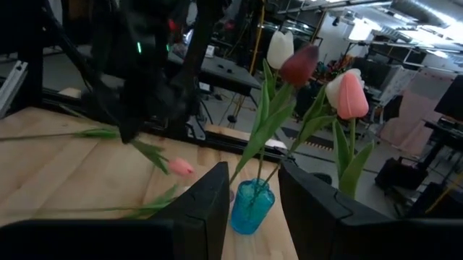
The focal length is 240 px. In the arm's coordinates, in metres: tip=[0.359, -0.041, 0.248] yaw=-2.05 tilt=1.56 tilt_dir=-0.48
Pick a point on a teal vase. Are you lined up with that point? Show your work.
Teal vase: at (252, 206)
Going straight down, the gripper lands: below the picture
Gap right in the picture ≈ 0.084 m
Gap up in the picture ≈ 0.236 m
Picture right, in the arm's axes = (cos(yaw), sin(yaw)) = (cos(-2.05), sin(-2.05)) = (-0.461, -0.887)
Picture up, in the arm's axes = (-sin(yaw), cos(yaw)) = (0.887, -0.461)
Move = gap right × picture right + gap up × picture up = 0.084 × (-0.461, -0.887) + 0.236 × (0.887, -0.461) = (0.171, -0.183) m
Goal = tip + move = (0.359, -0.041) + (0.171, -0.183) = (0.530, -0.224) m
Distance to move = √(0.171² + (-0.183)²) = 0.250 m
Lined up (within 0.02 m)? 0.250 ≥ 0.02, so no
